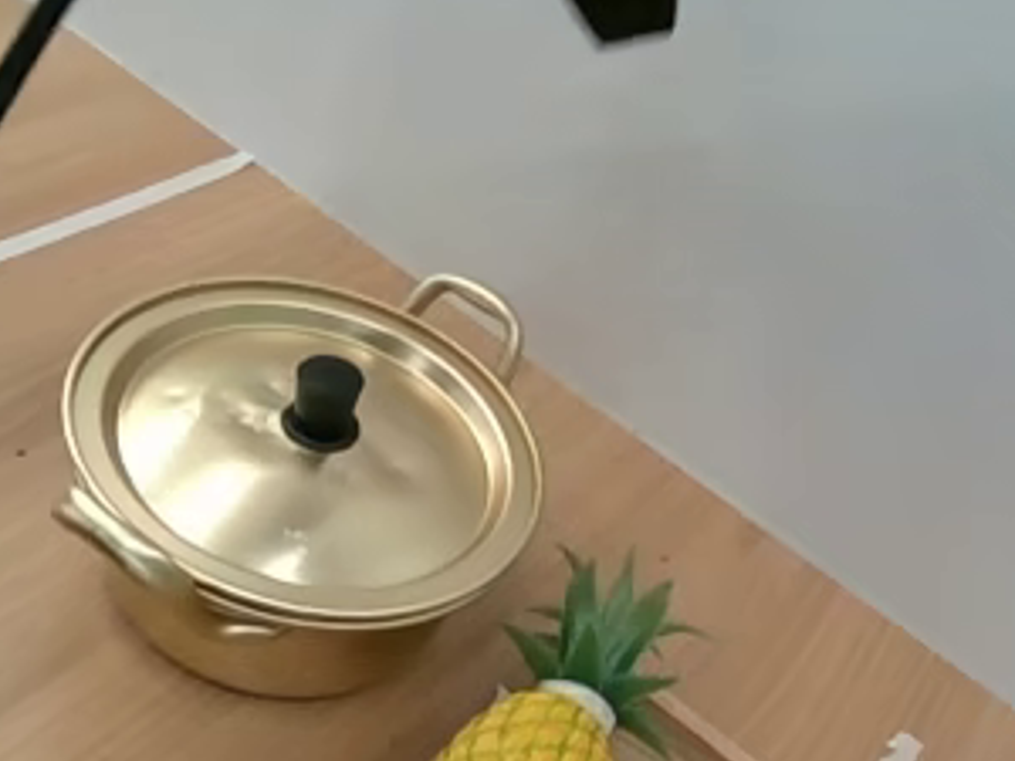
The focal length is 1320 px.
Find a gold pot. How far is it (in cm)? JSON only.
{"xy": [309, 475], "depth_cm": 44.8}
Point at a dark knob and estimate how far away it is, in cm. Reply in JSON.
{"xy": [326, 407], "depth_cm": 44.8}
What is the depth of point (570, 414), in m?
0.639
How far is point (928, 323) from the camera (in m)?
0.530
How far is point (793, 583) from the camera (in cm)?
60.3
